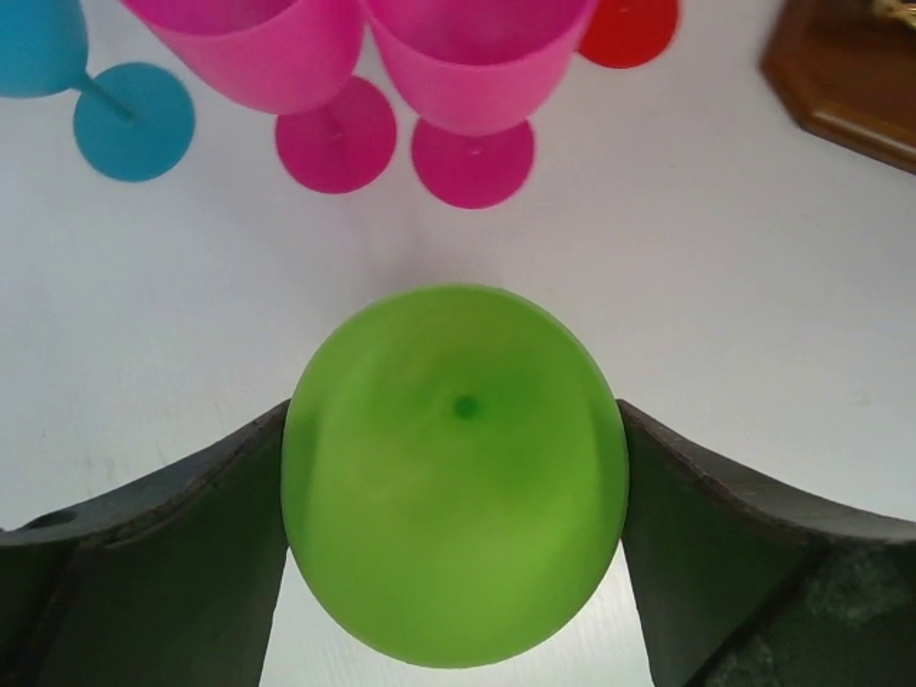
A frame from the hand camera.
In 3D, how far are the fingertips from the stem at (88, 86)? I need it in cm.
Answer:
About 28.6 centimetres.
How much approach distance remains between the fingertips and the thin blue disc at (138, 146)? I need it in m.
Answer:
Roughly 0.229 metres ahead of the tips.
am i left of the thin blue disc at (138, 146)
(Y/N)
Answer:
N
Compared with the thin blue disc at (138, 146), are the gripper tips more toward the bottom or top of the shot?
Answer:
The gripper tips are nearer the bottom of the shot than the thin blue disc at (138, 146).
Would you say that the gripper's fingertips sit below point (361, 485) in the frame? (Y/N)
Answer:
N.
